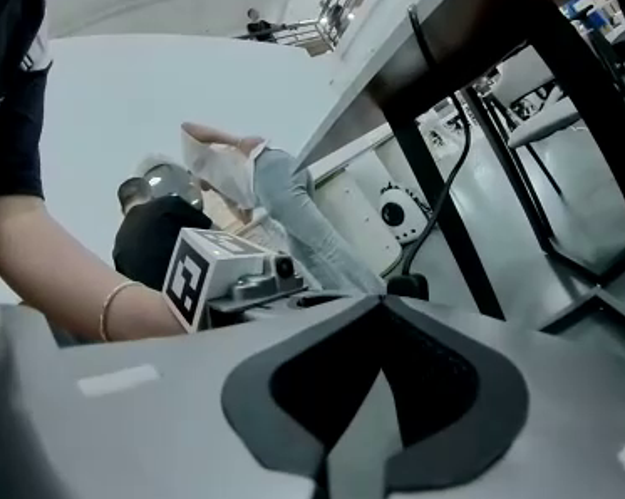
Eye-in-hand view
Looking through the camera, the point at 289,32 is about 149.0 in away.
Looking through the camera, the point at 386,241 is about 62.1 in away.
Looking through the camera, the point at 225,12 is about 173.5 in away.
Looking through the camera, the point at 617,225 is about 18.3 in away.
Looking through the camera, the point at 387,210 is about 66.7 in away.
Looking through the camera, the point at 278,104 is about 78.6 in away.
